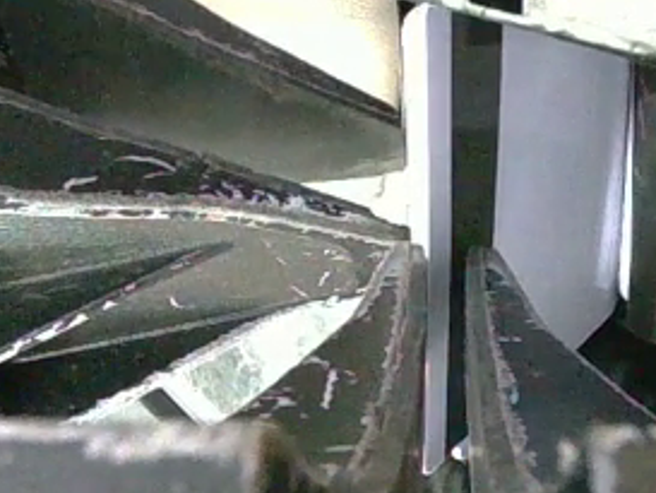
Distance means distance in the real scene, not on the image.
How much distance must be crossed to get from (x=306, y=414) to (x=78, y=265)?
0.071m

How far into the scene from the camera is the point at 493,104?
12.8 centimetres

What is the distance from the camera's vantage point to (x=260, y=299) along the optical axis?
0.522 ft

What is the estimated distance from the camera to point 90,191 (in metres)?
0.126

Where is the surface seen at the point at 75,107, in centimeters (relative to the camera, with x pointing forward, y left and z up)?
(16.2, 4.2, 2.4)

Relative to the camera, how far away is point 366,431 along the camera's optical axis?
82mm

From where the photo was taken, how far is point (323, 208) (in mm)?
148

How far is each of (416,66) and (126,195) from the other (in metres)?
0.042

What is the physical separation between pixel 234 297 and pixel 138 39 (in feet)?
0.143

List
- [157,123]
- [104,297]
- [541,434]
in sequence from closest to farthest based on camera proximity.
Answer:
[541,434], [104,297], [157,123]

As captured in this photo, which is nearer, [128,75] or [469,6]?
[469,6]

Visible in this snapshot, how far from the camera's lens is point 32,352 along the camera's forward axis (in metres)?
0.150

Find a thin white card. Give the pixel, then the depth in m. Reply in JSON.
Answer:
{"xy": [428, 138], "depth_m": 0.122}

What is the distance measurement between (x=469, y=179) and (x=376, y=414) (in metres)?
0.053

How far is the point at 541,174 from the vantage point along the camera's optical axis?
0.476 feet

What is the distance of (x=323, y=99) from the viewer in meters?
0.164

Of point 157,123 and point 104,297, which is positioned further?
point 157,123

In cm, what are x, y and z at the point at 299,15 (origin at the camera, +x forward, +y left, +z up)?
(19.8, 0.6, 4.9)
